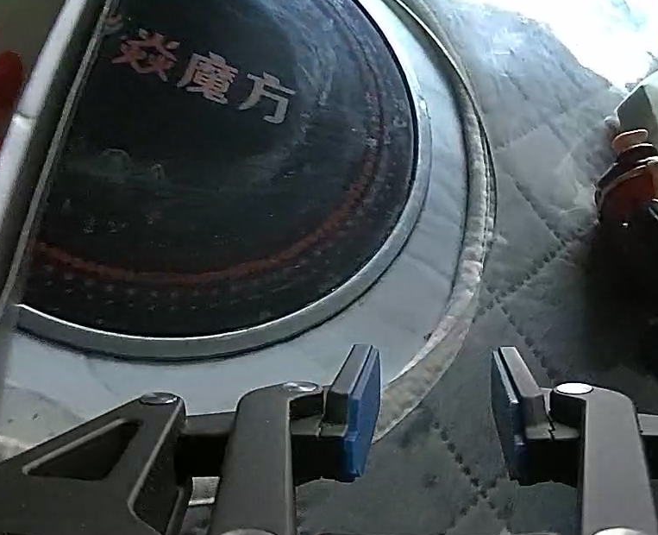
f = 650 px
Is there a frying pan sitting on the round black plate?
No, there is no frying pan on it.
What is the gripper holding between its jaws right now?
Nothing
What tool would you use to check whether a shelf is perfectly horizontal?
A spirit level
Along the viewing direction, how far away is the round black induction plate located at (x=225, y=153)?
0.235 m
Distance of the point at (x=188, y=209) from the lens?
0.218 m
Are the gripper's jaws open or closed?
Open
